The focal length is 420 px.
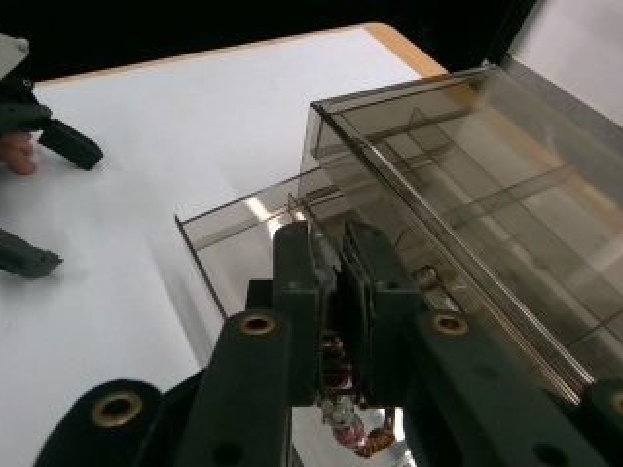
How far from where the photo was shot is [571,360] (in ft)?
0.469

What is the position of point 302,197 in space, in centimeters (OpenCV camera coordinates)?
(-0.6, -2.2, 25.6)

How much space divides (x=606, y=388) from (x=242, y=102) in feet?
1.210

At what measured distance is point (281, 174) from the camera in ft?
1.092

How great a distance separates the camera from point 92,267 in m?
0.261

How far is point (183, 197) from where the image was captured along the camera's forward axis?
1.004 feet

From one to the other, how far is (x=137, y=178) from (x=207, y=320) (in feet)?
0.437

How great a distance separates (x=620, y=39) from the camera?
1250 millimetres

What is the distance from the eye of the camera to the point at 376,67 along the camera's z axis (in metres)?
0.448

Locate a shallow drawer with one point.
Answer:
[238,238]

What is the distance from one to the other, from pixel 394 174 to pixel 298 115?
213mm

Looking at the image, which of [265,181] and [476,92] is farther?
[265,181]

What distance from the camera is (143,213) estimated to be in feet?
0.961

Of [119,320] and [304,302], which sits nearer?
[304,302]

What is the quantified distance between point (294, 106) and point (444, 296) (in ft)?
0.880

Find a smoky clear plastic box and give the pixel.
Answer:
(501,195)

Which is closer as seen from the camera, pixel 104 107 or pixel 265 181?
pixel 265 181

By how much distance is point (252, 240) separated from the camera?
0.289 m

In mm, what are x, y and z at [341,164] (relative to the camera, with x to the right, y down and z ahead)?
(15, -35, 214)
